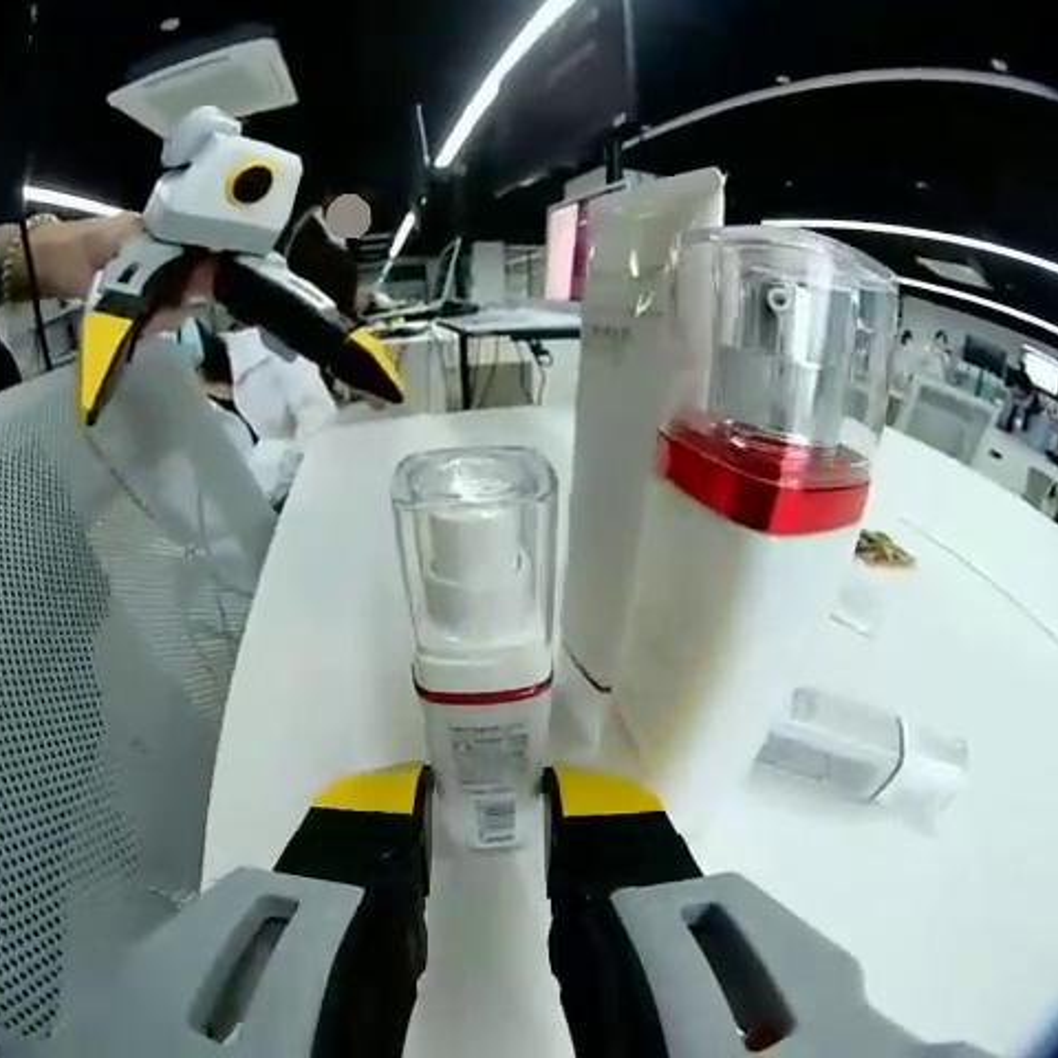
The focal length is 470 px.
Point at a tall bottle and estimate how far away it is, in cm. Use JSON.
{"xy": [474, 508], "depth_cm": 7.5}
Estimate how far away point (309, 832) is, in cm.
6.8
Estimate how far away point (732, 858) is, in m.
0.12
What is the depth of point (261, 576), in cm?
27.7
